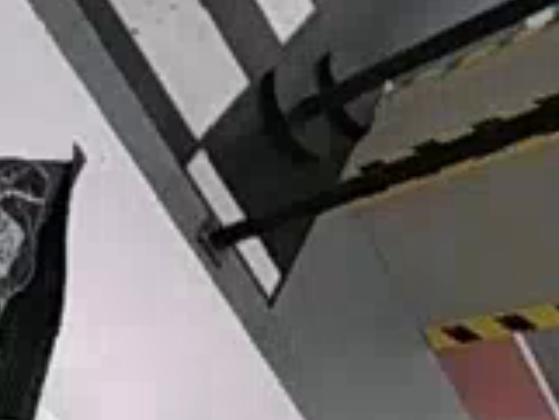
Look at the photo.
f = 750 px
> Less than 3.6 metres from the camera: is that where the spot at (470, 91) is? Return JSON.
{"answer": true}
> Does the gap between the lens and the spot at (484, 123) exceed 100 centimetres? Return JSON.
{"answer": true}
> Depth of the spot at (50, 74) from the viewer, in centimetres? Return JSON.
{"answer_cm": 41.2}
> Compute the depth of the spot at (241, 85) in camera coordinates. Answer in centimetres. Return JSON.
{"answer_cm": 219.3}
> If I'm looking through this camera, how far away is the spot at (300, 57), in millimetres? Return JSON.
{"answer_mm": 2585}
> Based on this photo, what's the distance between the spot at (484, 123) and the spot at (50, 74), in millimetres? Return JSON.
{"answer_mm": 2037}
